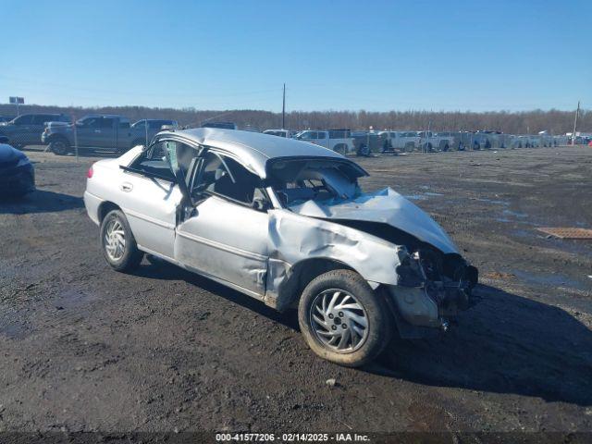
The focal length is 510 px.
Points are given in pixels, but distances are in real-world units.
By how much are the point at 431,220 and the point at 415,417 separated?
200 centimetres

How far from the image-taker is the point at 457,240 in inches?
332

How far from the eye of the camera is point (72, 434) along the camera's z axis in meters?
3.02

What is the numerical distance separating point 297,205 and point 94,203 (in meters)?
3.10

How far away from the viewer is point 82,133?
25219 millimetres

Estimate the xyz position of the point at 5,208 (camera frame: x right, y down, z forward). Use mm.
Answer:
(-5532, -255, 9773)

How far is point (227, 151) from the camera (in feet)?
16.6

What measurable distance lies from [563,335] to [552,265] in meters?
2.72

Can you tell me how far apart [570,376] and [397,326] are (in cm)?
141

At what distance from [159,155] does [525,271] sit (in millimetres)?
4963

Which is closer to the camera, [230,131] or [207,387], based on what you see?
[207,387]

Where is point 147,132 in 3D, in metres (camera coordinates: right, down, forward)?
(-7.44, -4.47, 25.75)

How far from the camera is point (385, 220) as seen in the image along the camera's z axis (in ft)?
13.6

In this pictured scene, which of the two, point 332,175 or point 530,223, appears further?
point 530,223

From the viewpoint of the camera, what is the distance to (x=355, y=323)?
3959mm

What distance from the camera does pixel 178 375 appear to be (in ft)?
12.3

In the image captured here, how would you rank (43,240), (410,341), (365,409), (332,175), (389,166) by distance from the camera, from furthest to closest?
1. (389,166)
2. (43,240)
3. (332,175)
4. (410,341)
5. (365,409)

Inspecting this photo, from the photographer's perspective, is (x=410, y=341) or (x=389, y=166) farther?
(x=389, y=166)

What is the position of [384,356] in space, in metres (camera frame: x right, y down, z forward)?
(0.72, 1.10, 4.19)

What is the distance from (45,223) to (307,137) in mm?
24277

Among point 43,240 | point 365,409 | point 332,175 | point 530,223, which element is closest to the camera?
point 365,409

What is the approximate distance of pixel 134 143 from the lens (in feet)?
86.9

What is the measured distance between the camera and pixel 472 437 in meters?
3.19
